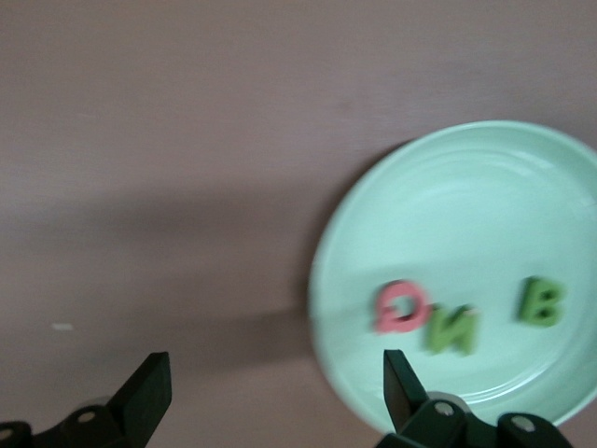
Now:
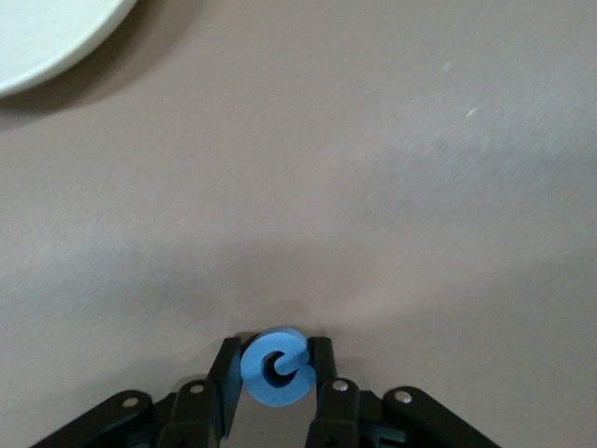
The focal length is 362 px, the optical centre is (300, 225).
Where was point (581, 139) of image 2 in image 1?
out of view
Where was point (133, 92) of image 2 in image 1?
out of view
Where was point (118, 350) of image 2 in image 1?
out of view
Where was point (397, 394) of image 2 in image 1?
on the gripper
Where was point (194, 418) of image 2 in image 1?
on the gripper
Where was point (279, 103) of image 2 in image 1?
out of view
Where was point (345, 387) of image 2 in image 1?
on the gripper
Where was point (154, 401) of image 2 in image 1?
on the gripper
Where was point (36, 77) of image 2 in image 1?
out of view
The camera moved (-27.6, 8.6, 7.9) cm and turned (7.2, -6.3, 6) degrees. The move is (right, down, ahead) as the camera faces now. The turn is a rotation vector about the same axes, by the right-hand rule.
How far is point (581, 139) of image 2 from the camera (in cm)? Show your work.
Same point in image 1: out of view, so can't triangulate
Depth by eye ~ 15.1 cm
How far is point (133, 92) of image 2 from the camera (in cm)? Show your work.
Same point in image 1: out of view, so can't triangulate
Depth by eye ~ 16.2 cm
